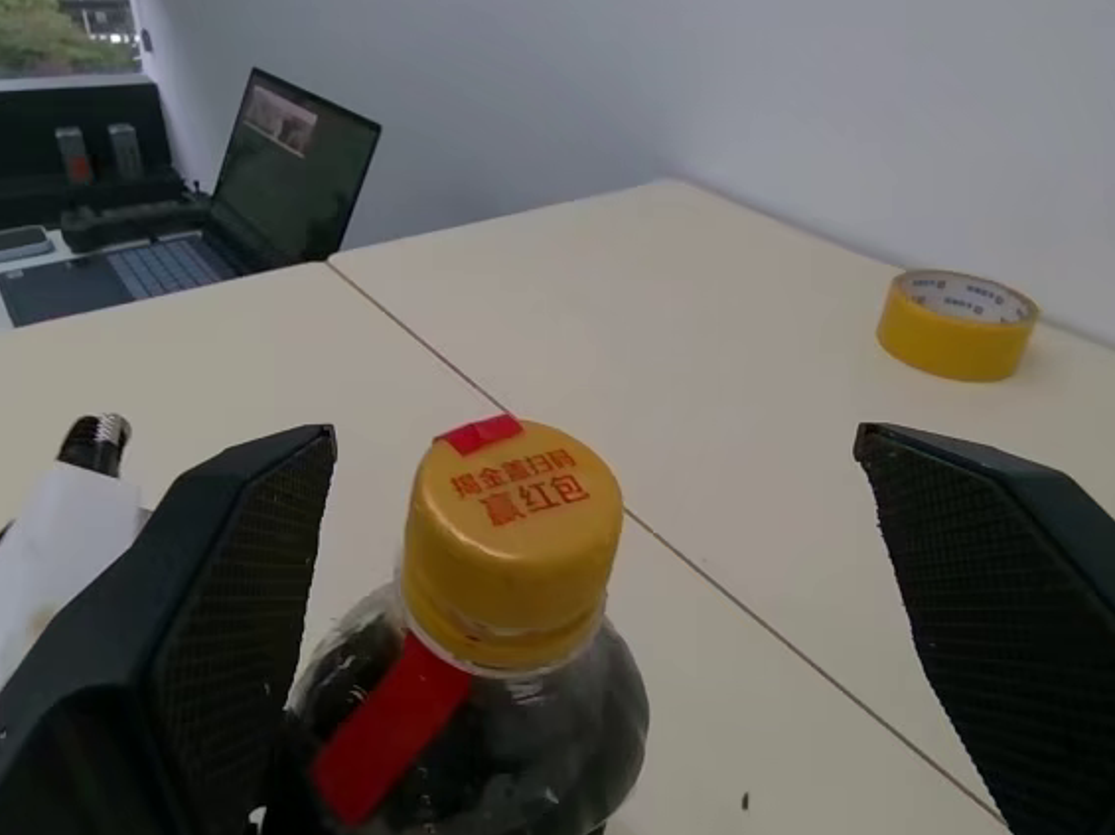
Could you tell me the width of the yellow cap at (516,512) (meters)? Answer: The yellow cap at (516,512): about 0.027 meters.
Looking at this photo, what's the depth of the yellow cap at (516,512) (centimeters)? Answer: Approximately 9.9 centimeters.
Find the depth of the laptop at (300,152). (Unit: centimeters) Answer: It's 82.0 centimeters away.
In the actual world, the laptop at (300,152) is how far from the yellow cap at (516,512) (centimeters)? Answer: Around 79.6 centimeters.
